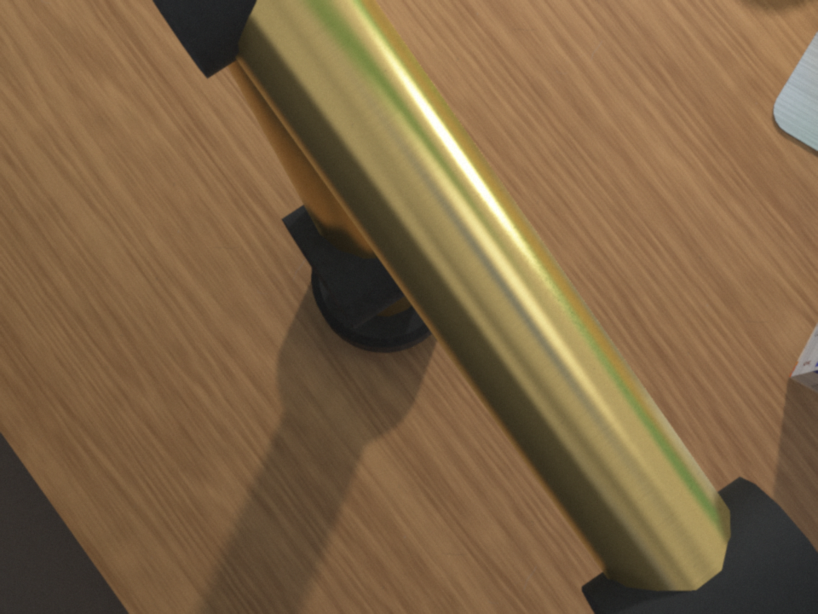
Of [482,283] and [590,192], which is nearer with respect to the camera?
[482,283]

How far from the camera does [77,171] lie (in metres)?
0.66

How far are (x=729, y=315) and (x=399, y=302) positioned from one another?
7.23 inches

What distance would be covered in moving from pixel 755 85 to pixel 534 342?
37.4 cm

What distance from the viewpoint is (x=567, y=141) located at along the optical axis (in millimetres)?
661

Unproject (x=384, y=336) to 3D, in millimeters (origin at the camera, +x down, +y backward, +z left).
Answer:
(14, -612, 12)

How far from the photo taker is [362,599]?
63.0 centimetres

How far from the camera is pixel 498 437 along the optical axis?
641 mm

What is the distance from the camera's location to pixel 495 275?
1.124 ft

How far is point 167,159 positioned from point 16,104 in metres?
0.09

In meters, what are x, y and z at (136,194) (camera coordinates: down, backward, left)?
(-0.059, -0.657, 0.141)

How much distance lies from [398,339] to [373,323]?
14mm

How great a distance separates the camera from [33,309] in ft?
2.13

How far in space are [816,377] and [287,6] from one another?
0.38 m

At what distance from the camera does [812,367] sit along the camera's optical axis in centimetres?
60.9

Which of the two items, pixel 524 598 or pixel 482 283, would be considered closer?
pixel 482 283

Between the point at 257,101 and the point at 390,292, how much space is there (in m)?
0.13

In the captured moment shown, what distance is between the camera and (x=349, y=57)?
335mm

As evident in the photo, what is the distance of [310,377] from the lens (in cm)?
64.4

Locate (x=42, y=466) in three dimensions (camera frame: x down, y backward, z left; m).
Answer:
(0.080, -0.638, 0.185)

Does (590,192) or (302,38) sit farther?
(590,192)
